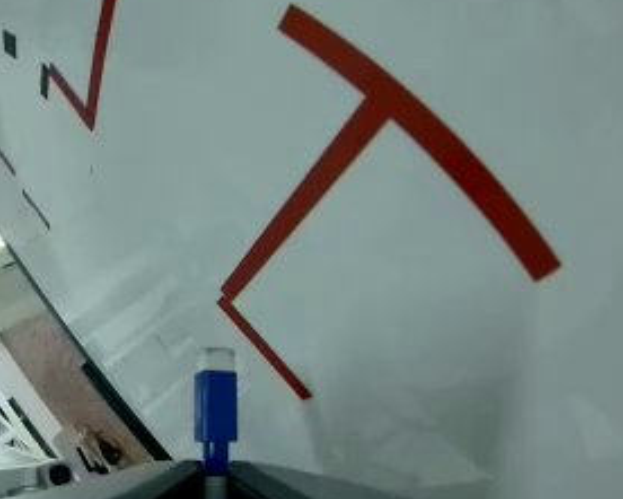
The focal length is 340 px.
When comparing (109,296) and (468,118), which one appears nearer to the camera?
(468,118)

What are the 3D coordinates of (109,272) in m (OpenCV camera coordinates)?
(-0.174, 0.017, 0.259)

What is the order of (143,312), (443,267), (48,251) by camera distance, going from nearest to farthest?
(443,267), (143,312), (48,251)

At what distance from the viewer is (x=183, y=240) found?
19.0 cm

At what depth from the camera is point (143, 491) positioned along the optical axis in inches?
2.72

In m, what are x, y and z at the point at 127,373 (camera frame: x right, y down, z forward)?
(-0.214, 0.148, 0.345)

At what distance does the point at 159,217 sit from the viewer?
193mm

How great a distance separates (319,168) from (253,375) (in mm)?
144

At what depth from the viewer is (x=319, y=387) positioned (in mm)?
185

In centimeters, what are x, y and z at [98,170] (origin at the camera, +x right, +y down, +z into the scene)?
(-14.4, -5.9, 20.4)

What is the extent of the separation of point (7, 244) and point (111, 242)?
0.392 meters

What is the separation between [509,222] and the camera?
109 mm

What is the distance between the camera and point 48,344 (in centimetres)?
347.4

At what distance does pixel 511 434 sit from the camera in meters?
0.135

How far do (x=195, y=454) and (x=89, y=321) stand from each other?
210 millimetres

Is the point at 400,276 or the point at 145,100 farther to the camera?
the point at 145,100

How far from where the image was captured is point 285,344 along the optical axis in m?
0.184

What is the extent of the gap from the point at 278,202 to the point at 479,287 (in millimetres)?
85

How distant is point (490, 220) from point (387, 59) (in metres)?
0.060

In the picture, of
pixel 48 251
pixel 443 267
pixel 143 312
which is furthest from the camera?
pixel 48 251

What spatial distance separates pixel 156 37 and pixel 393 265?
0.146m

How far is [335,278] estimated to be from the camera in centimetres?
15.1

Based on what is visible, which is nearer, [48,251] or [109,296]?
[109,296]
